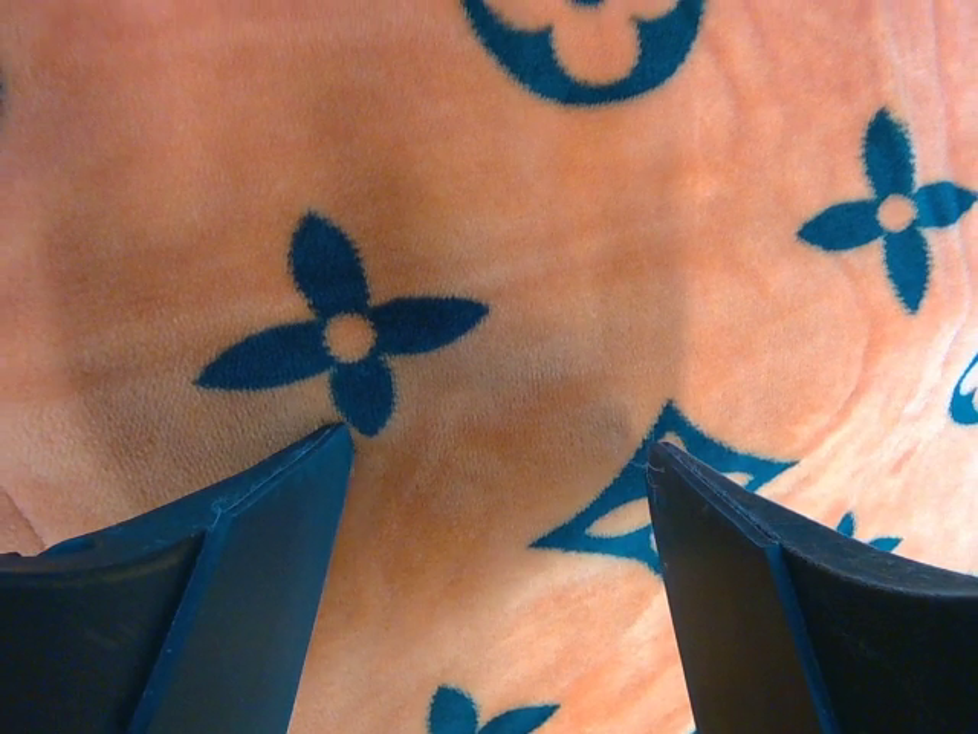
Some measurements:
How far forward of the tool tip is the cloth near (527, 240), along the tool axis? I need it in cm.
approx. 3.2 centimetres
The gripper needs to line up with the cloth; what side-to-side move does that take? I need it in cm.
right by 0.7 centimetres
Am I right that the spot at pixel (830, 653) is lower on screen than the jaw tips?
yes
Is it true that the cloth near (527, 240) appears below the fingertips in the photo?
no
